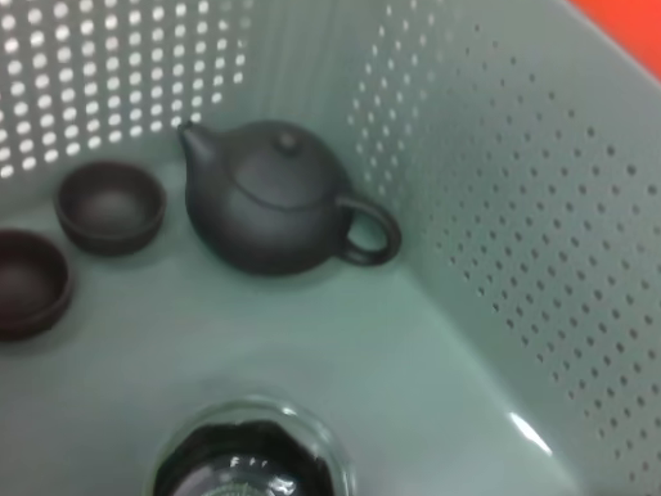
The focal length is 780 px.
### Any idea how far point (538, 397) is from the bin at pixel (545, 280)? Answer in a sentence.
The distance is about 6.2 cm.

### Find the distance between the bin at pixel (545, 280) and the camera. Tell me briefly.
Close to 32.6 cm.

### From the camera, how far is point (538, 397)? Answer in a sentence.
Its depth is about 35.4 cm.

### What distance separates point (362, 406) from the camera? Tell me briefly.
Maybe 35.3 cm.

### Tell me which of point (463, 323) and point (491, 157) sits nearer to the lens. Tell me briefly.
Should be point (491, 157).

### Checking: how far is point (423, 303) from my camera right now? Answer in a sentence.
I'd say 39.4 cm.

